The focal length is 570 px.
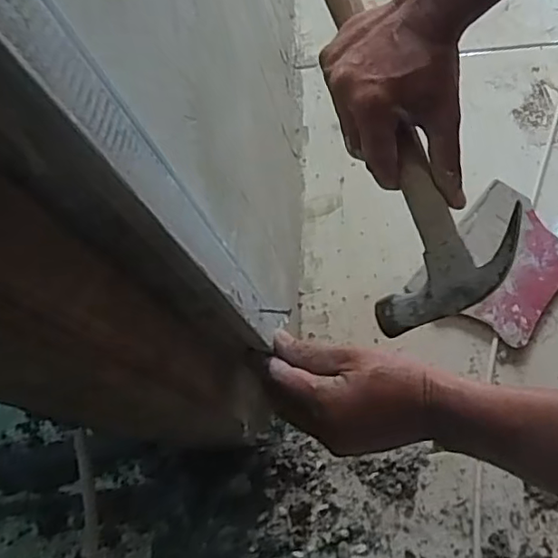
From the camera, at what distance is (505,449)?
397mm

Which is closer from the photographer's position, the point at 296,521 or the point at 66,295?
the point at 66,295

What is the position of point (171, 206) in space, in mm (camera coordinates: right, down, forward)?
(-47, -36, 286)

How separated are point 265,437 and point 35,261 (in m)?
0.374

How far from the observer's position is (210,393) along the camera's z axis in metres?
0.465

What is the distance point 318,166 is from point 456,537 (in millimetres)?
416

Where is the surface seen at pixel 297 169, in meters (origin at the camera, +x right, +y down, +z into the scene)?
(0.026, -0.138, 0.709)

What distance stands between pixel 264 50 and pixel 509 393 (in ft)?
1.496

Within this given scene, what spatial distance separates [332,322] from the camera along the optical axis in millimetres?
630

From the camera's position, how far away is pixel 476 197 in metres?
0.643

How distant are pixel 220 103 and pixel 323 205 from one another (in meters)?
0.266

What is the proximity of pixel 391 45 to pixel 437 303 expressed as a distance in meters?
0.179

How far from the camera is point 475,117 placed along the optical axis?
67.4 cm

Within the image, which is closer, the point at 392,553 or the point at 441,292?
the point at 441,292

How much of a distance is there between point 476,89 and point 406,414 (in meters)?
0.457

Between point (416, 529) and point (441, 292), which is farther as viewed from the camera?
point (416, 529)

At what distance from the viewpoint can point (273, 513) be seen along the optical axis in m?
0.573

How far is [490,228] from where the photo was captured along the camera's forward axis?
0.623 m

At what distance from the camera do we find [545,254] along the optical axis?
59.1 cm

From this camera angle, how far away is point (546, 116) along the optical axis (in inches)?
25.81

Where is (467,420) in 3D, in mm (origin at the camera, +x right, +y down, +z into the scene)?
(138, 100, 415)

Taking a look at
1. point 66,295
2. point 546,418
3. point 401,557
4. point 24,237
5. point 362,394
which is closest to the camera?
point 24,237

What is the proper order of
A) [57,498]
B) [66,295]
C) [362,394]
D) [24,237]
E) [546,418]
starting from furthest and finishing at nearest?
[57,498] > [362,394] > [546,418] > [66,295] > [24,237]
